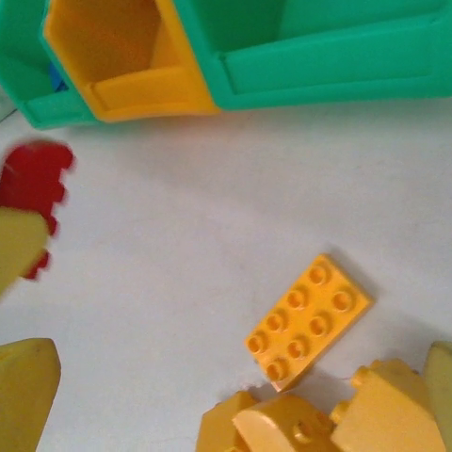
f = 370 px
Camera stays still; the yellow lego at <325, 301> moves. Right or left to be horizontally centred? Left
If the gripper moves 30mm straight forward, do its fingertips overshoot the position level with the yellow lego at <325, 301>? No
